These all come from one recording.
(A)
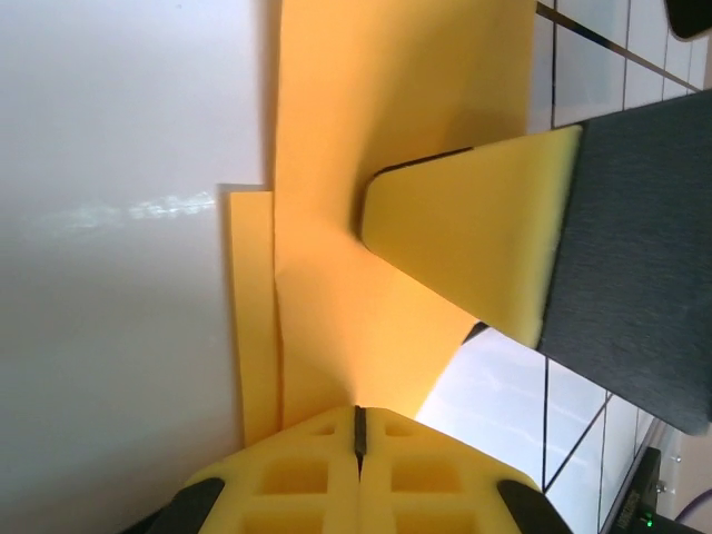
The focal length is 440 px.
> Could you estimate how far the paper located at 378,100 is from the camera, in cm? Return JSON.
{"estimate_cm": 9.2}
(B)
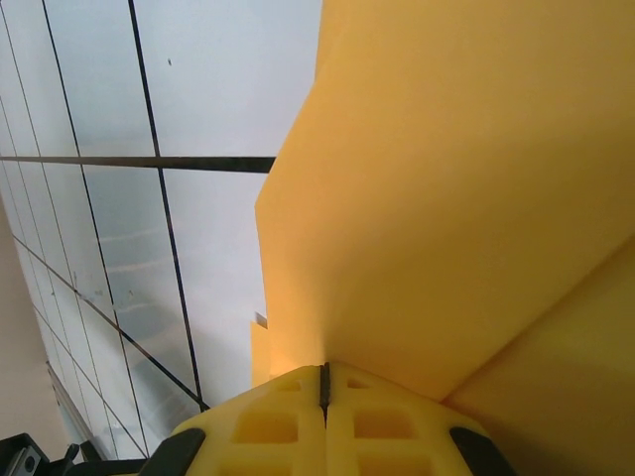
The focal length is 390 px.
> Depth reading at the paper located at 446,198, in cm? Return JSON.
{"estimate_cm": 6.2}
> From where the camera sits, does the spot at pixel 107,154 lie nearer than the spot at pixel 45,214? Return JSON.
{"estimate": true}
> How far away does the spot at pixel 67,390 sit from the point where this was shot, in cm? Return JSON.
{"estimate_cm": 49.6}
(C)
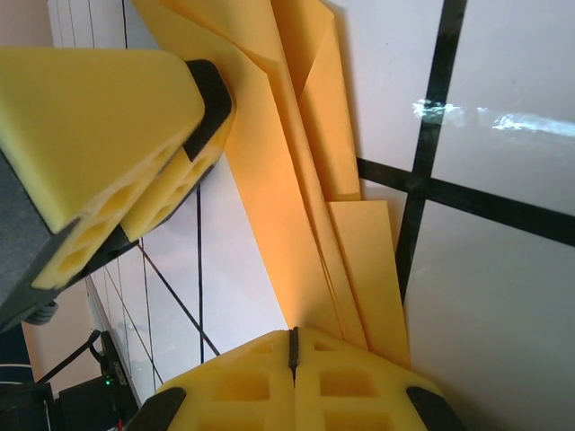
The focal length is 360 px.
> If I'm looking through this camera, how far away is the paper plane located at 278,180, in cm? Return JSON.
{"estimate_cm": 8.6}
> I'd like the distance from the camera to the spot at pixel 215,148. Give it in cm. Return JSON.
{"estimate_cm": 10.7}
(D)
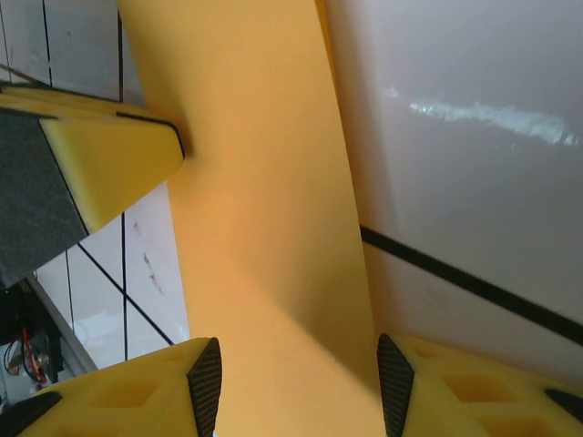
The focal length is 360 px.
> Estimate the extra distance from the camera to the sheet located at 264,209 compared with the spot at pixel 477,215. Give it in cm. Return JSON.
{"estimate_cm": 4.0}
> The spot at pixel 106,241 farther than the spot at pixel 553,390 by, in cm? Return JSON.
{"estimate_cm": 15.4}
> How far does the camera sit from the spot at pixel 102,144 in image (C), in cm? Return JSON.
{"estimate_cm": 6.7}
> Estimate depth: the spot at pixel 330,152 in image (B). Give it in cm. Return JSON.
{"estimate_cm": 7.7}
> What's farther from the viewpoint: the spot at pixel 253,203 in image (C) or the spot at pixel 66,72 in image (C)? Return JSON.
{"estimate": "spot at pixel 253,203 in image (C)"}
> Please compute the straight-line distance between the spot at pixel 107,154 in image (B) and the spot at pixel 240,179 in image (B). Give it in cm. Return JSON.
{"estimate_cm": 10.4}
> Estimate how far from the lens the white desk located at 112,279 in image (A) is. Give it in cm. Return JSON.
{"estimate_cm": 6.0}
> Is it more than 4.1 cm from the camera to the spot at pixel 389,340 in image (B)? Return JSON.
{"estimate": true}
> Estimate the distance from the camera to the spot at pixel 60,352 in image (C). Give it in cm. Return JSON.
{"estimate_cm": 68.8}
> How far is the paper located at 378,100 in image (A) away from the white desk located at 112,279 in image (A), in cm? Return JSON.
{"estimate_cm": 6.2}
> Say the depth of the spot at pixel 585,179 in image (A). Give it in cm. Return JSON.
{"estimate_cm": 6.6}
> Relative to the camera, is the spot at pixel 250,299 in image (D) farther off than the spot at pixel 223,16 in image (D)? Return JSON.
{"estimate": true}
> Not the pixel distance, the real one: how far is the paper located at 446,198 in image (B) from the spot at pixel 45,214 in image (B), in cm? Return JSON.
{"estimate_cm": 35.0}
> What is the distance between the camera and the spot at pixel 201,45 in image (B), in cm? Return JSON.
{"estimate_cm": 10.1}
